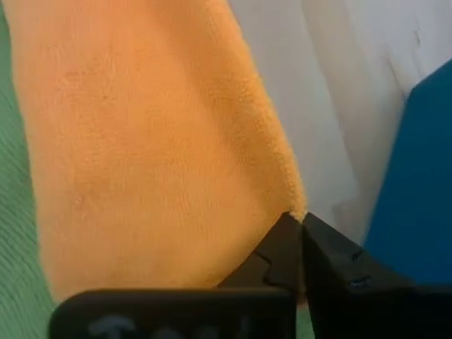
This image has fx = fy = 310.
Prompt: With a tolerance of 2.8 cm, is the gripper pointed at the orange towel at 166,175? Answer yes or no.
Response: No.

